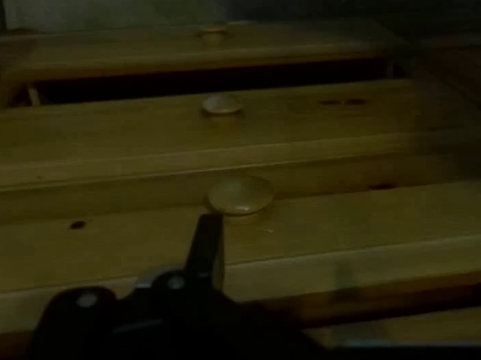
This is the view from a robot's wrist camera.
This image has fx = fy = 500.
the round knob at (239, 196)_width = 4.5 centimeters
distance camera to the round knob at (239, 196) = 33.3 centimeters
